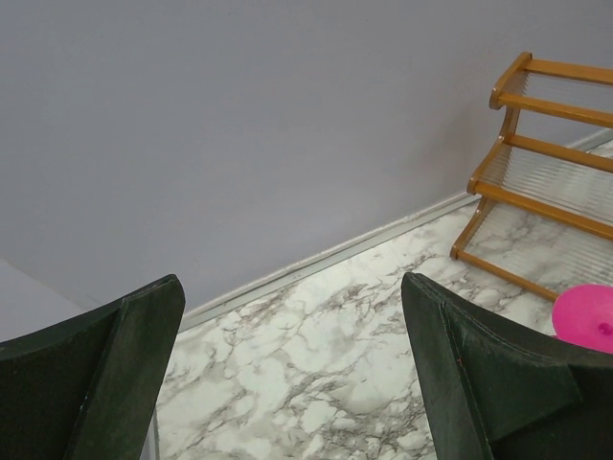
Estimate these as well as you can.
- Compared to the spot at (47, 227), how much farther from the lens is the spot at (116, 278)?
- 11.4 cm
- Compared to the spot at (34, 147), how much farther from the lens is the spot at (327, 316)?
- 23.8 cm
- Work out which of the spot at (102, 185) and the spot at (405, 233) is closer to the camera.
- the spot at (102, 185)
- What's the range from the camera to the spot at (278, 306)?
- 72.9 cm
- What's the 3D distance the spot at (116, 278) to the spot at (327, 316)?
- 37.8 cm
